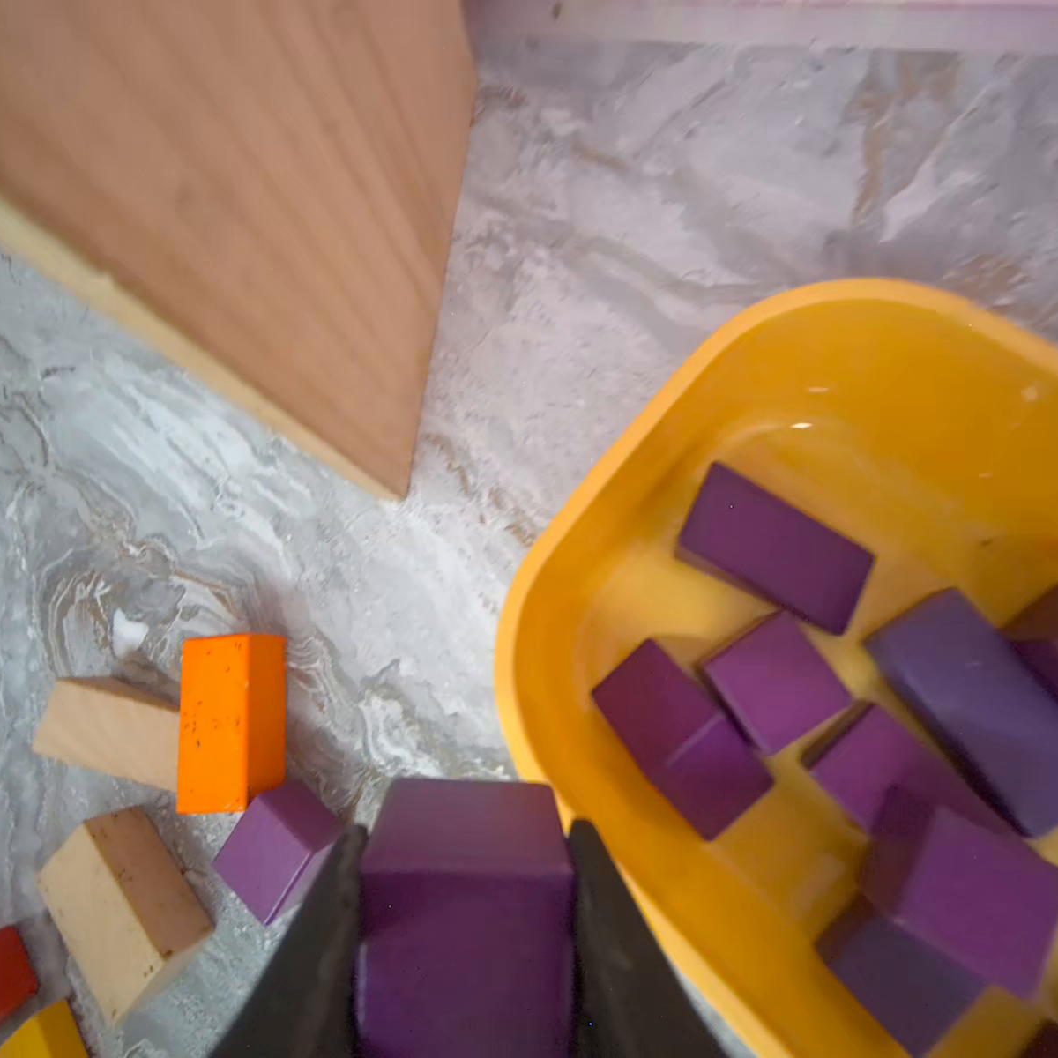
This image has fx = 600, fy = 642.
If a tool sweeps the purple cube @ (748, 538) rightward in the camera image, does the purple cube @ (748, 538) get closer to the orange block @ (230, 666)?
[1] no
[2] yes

1

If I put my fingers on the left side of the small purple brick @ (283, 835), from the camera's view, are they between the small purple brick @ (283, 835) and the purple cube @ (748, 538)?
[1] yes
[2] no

2

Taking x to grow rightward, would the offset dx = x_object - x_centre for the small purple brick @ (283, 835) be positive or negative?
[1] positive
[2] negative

2

